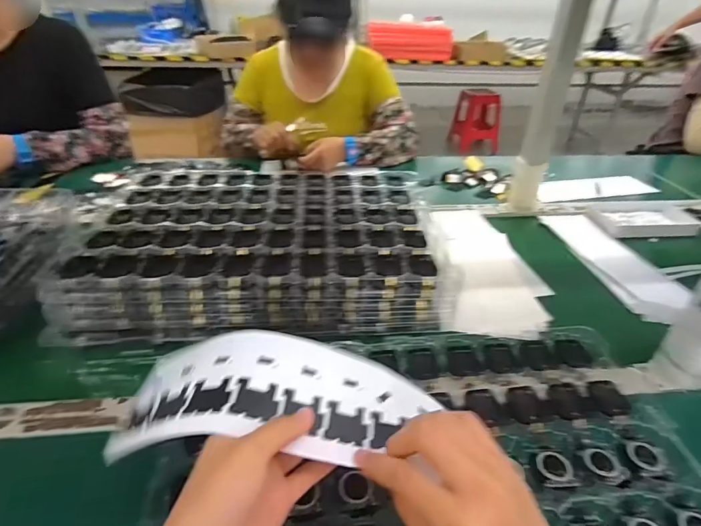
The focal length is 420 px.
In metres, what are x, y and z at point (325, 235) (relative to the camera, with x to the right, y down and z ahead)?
(-0.035, -0.038, 0.587)

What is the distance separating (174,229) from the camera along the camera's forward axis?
583 mm

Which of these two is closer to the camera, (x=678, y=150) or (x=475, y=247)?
(x=475, y=247)

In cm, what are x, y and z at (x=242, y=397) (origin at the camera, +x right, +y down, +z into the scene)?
(-7.2, 9.0, 28.0)

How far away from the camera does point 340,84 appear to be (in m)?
1.046

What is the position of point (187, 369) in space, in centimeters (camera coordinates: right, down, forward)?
(-12.3, 8.1, 31.5)

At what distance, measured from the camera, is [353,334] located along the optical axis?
0.533 metres

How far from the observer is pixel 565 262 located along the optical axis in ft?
2.375

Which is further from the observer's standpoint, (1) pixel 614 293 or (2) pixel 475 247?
(2) pixel 475 247

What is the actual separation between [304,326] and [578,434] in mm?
318

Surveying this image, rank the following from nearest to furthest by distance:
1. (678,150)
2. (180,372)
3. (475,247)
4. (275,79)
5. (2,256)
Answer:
(180,372) → (2,256) → (475,247) → (275,79) → (678,150)

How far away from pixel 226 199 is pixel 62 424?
370mm

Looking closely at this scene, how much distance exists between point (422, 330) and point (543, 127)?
1.531 ft

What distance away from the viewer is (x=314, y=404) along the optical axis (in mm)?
297

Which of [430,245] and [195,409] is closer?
[195,409]

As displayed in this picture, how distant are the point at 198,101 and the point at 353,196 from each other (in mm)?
2212

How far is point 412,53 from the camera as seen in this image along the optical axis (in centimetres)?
265.0

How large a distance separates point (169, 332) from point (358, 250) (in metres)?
0.260

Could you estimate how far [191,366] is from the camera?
315mm

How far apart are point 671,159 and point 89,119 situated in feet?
5.661

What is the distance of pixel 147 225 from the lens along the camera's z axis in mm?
586

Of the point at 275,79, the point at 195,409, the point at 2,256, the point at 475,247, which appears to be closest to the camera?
the point at 195,409

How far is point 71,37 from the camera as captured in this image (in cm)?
102.9
